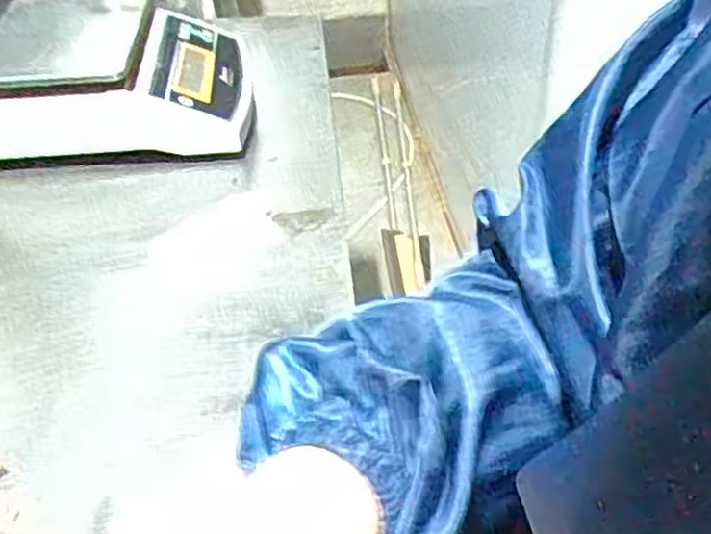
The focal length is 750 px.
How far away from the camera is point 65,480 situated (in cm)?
43.5

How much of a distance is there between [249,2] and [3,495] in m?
2.066

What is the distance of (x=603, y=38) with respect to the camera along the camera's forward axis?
3.157ft

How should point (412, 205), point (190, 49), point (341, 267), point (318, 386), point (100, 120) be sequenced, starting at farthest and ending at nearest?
point (412, 205) > point (190, 49) > point (100, 120) > point (341, 267) > point (318, 386)

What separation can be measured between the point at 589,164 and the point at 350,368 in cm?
12.7

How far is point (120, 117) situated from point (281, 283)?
0.225 metres

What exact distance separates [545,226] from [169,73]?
0.480 metres

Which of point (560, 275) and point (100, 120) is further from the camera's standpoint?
point (100, 120)

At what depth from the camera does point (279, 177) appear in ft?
2.206

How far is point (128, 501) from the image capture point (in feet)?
1.376

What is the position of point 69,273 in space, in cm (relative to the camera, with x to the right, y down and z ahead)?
(-22.4, 0.5, 58.8)

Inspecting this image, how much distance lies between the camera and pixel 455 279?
1.117 ft

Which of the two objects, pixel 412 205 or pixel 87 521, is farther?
pixel 412 205

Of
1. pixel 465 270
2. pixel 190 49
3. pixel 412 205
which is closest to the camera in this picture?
pixel 465 270

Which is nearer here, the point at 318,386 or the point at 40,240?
the point at 318,386

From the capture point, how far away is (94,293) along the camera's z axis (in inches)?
22.36

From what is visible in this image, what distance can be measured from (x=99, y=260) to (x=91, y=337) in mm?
85

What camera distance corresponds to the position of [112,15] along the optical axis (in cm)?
74.7

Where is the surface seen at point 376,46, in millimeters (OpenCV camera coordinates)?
(63, -651, 2207)

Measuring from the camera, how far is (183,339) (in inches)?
20.41

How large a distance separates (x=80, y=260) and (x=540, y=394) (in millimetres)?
414

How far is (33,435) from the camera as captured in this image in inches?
18.07

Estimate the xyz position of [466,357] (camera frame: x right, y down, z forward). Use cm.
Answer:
(4.3, 3.5, 29.3)
